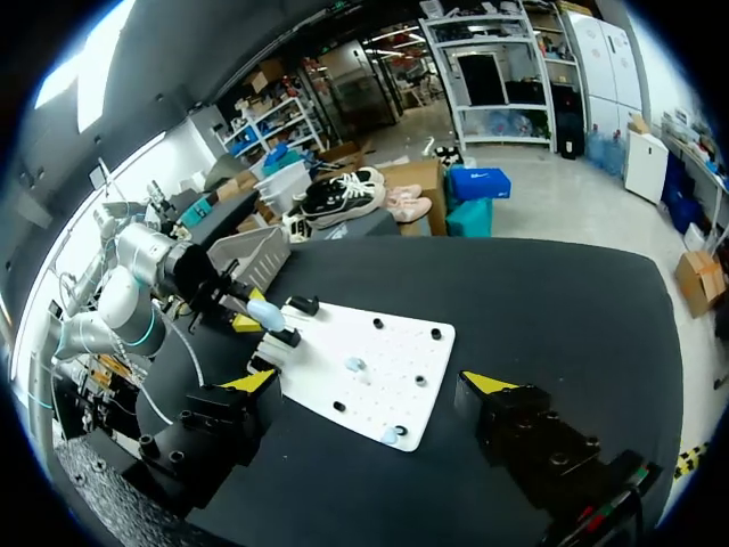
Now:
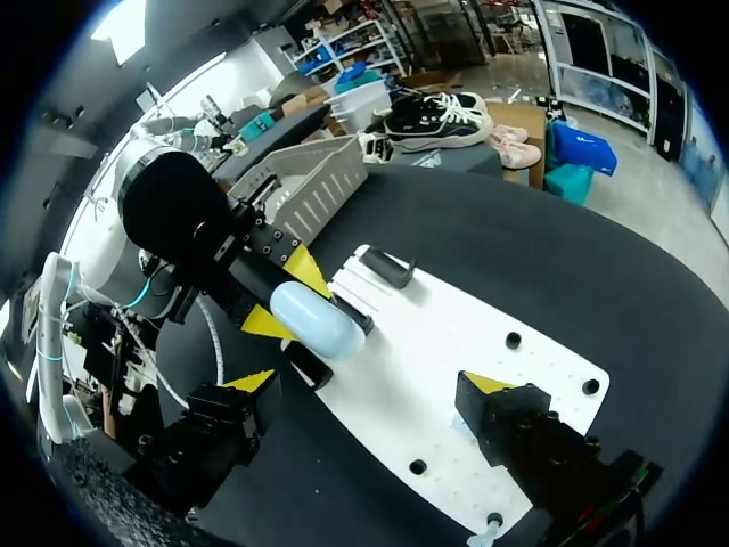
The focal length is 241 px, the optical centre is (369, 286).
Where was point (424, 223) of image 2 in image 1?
[326, 277]
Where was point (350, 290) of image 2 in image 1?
[285, 324]
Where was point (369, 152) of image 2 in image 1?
[293, 232]
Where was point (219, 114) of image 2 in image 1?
[163, 200]
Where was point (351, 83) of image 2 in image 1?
[276, 165]
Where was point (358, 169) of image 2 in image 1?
[283, 249]
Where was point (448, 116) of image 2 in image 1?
[348, 193]
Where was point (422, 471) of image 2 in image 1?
[342, 409]
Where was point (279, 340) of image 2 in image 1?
[245, 367]
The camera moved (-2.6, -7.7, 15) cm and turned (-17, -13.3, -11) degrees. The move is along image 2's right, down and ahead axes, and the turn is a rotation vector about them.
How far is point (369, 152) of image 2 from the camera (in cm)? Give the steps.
Same point in image 1: (293, 232)
Lens distortion: too large to triangulate
Depth by eye ~ 73.3 cm
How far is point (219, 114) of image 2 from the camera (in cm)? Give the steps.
Same point in image 1: (163, 200)
Lens distortion: too large to triangulate
Depth by eye ~ 124.4 cm
